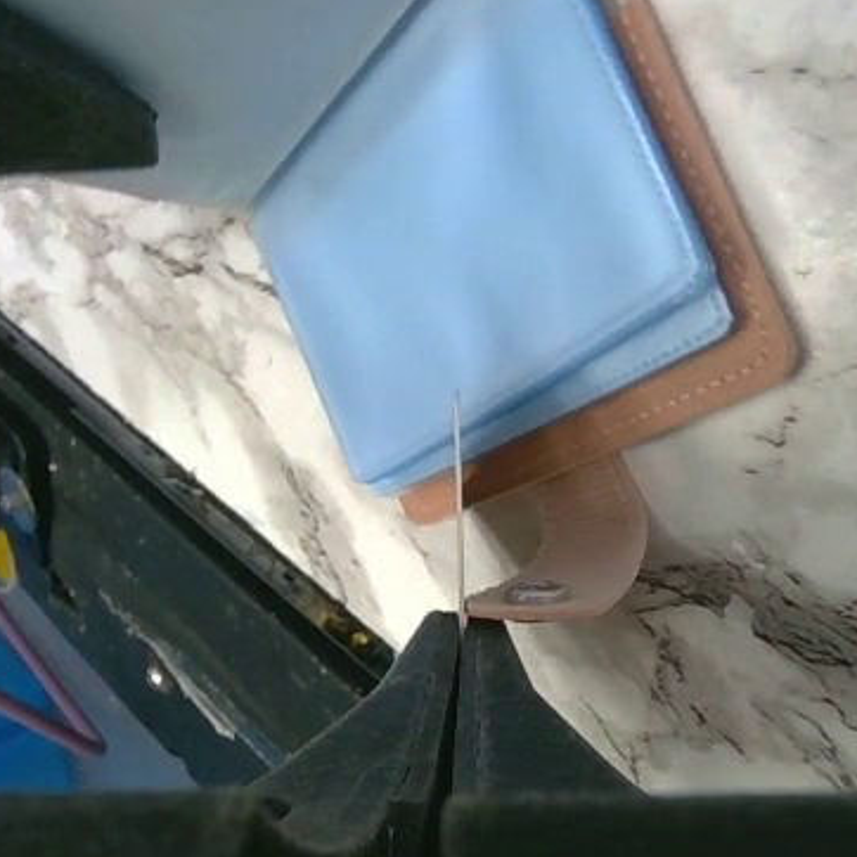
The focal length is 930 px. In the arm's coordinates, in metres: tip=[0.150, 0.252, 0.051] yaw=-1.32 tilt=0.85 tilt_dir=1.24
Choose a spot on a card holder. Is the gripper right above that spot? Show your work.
Card holder: at (481, 240)
Going straight down, the gripper lands at: (554, 580)
Gap right in the picture ≈ -0.021 m
Gap up in the picture ≈ 0.055 m
Picture right, in the arm's axes = (cos(yaw), sin(yaw)) = (cos(-1.32), sin(-1.32)) = (0.248, -0.969)
Picture up, in the arm's axes = (-sin(yaw), cos(yaw)) = (0.969, 0.248)
Move = gap right × picture right + gap up × picture up = -0.021 × (0.248, -0.969) + 0.055 × (0.969, 0.248) = (0.048, 0.034) m
Target = tip + move = (0.150, 0.252) + (0.048, 0.034) = (0.198, 0.286) m
Distance to move = √(0.048² + 0.034²) = 0.059 m
Lined up (within 0.02 m)? 0.059 ≥ 0.02, so no
